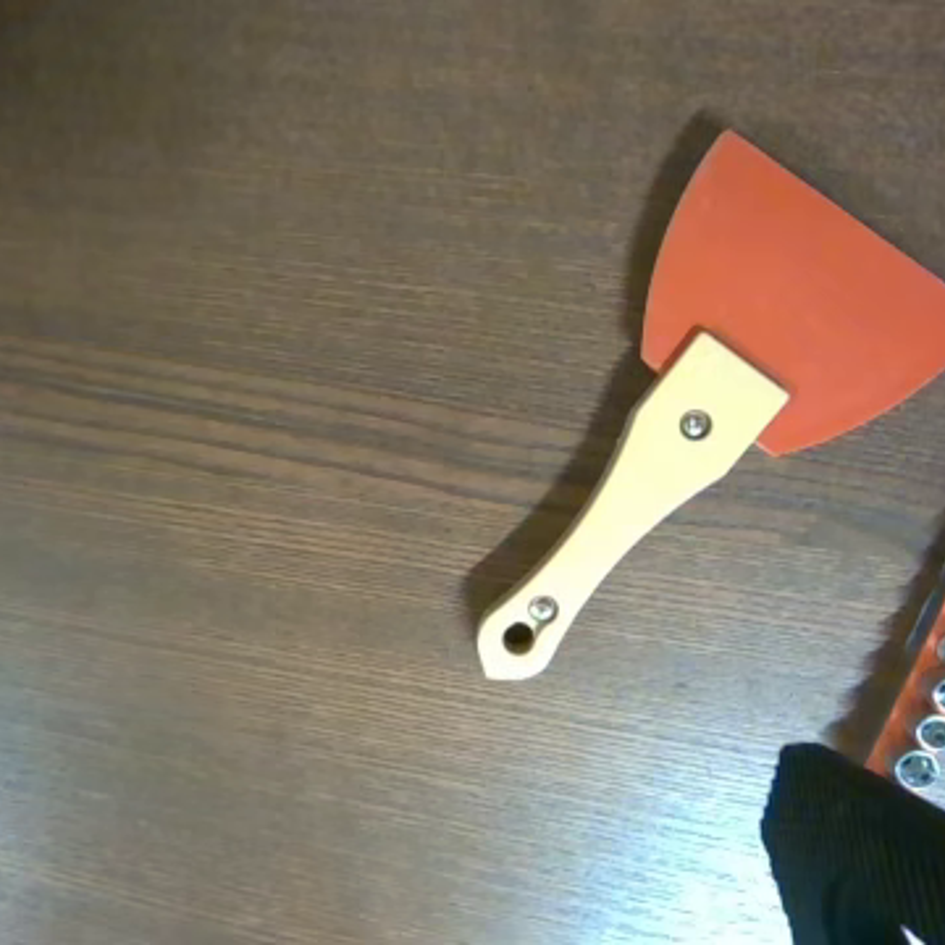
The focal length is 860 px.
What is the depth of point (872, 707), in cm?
28.1
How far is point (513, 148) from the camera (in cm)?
28.5
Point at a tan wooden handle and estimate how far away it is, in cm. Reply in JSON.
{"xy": [712, 402], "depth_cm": 26.6}
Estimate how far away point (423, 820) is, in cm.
30.8
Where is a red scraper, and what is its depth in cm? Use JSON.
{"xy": [807, 326], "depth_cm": 26.2}
